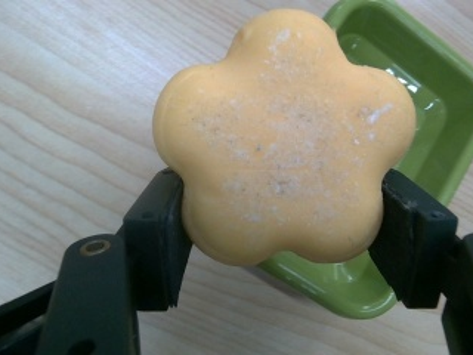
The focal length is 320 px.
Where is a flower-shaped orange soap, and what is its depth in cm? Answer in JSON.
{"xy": [281, 136], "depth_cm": 7.3}
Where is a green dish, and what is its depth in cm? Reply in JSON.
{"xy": [447, 111], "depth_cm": 15.0}
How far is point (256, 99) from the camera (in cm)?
7.3
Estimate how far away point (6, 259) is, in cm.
14.3
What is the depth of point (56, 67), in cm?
15.0
